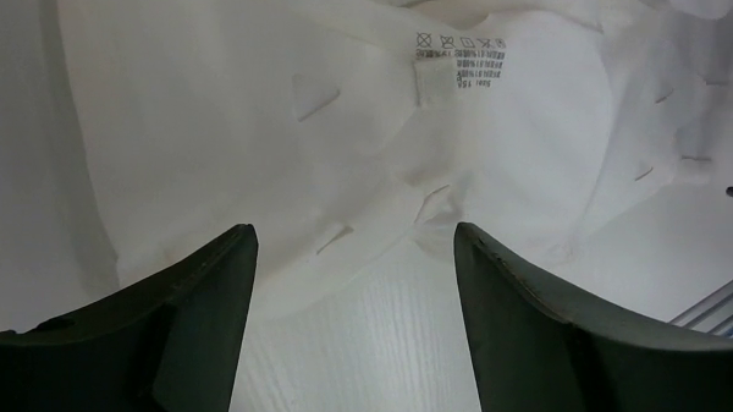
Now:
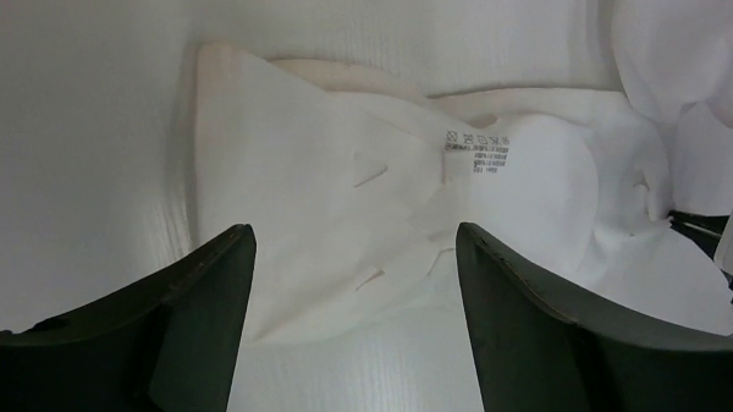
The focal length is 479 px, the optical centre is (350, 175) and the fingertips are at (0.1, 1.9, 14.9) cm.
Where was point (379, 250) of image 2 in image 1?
[342, 200]
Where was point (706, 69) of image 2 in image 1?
out of view
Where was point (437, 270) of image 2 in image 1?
[426, 217]
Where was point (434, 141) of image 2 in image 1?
[400, 49]
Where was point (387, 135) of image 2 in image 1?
[336, 48]
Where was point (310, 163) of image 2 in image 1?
[232, 94]
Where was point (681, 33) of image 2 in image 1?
out of view
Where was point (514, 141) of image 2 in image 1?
[512, 43]
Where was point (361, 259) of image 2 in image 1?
[319, 215]
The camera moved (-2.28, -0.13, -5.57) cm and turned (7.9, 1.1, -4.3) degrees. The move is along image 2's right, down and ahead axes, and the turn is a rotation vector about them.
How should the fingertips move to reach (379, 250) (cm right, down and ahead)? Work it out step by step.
Same point in image 1: (342, 200)
Lens distortion: small
Without the rotation = (342, 200) rotated by (-7.9, -1.1, 4.3) degrees = (328, 266)
Shift in x = 328 - 379 = -51 px
Pixels from centre = 328 - 350 = -22 px
Depth = (focal length · move right - pixels from centre · move ahead) / shift = (479 · (-2.28) - (-22) · (-5.57)) / (-51) = (-1092.12 - 122.54) / (-51) = -1214.66 / (-51) = 23.8 cm
Right of the camera = (x - centre x) · depth / focal length = (379 - 350) · 23.8 / 479 = 1.4 cm
Down from the camera = (y - centre y) · depth / focal length = (250 - 175) · 23.8 / 479 = 3.7 cm
Offset = (right, down, depth) - fingertips = (1.4, 3.7, 23.8) - (0.1, 1.9, 14.9) = (1.3, 1.8, 8.9) cm
Between the fingers? no
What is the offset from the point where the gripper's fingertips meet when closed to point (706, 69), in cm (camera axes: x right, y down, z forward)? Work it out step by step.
Same point in image 1: out of view, so can't triangulate
Depth by eye ≈ 28.3 cm
Right of the camera ≈ 21.4 cm
Down from the camera ≈ -6.4 cm
Offset = (right, down, depth) - fingertips = (21.4, -6.4, 28.3) - (0.1, 1.9, 14.9) = (21.3, -8.3, 13.4) cm
Between the fingers? no
